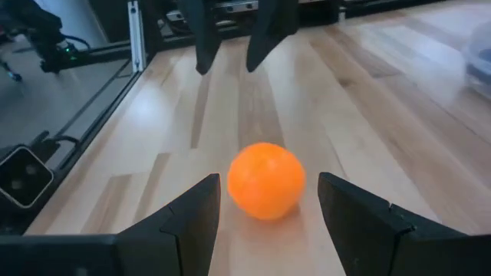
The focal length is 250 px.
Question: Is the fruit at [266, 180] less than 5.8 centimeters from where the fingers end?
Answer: yes

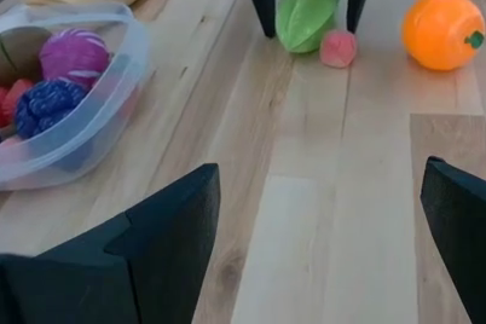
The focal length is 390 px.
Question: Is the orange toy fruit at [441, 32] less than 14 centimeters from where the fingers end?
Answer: no

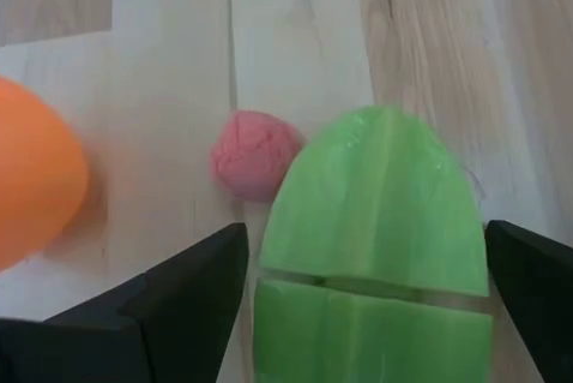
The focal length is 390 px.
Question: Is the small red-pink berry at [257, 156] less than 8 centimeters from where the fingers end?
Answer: yes

